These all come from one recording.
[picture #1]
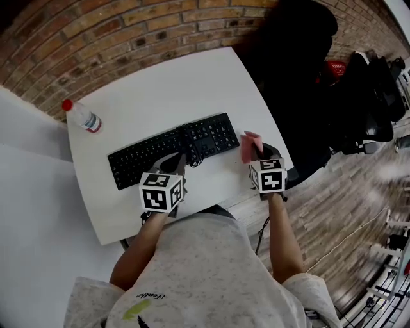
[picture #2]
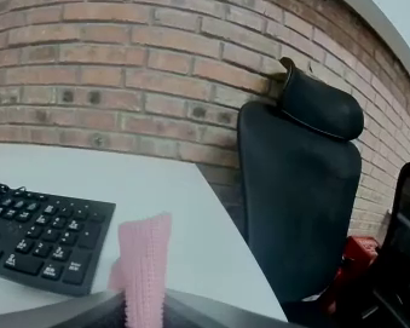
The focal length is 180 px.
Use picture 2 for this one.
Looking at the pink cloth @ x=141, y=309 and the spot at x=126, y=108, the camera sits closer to the pink cloth @ x=141, y=309.
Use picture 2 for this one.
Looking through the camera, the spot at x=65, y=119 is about 0.419 metres away.
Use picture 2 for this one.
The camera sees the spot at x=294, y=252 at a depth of 0.441 metres.
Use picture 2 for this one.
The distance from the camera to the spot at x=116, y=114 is 0.464 metres.
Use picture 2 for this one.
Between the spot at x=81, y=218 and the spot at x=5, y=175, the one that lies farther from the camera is the spot at x=5, y=175.
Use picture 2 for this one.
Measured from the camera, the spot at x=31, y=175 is 0.249 metres away.
